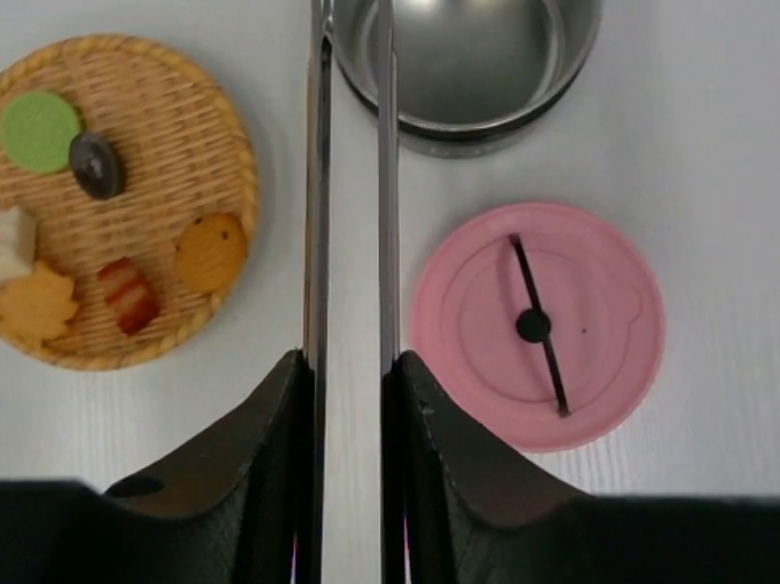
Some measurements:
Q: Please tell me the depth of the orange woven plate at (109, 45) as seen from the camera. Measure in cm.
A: roughly 33.1 cm
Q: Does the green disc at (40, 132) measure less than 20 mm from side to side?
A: no
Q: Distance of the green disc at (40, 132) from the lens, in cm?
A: roughly 33.4 cm
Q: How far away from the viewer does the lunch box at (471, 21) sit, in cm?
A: roughly 32.8 cm
